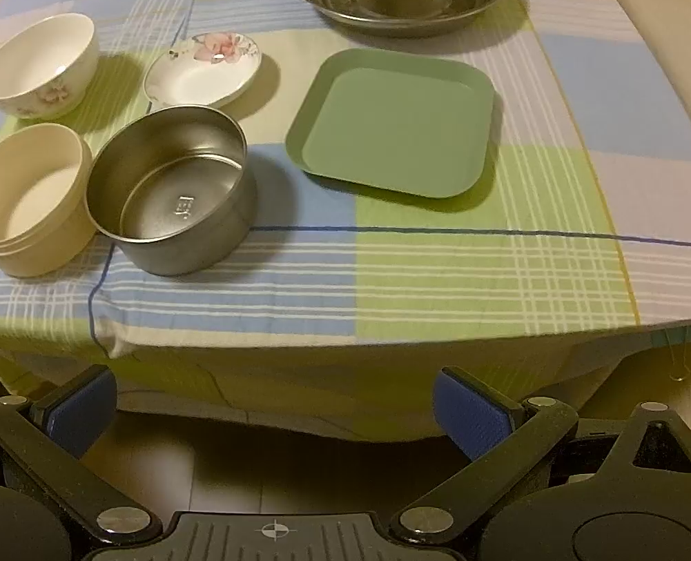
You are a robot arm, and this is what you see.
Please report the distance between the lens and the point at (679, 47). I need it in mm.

Roughly 357mm.

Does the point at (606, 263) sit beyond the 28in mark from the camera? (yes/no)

No.

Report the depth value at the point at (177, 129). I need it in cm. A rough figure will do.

The point at (177, 129) sits about 34cm away.

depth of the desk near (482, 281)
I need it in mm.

Depth: 305mm.

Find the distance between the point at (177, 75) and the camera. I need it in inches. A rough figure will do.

Estimated at 16in.

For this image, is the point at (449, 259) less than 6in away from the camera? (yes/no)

No.

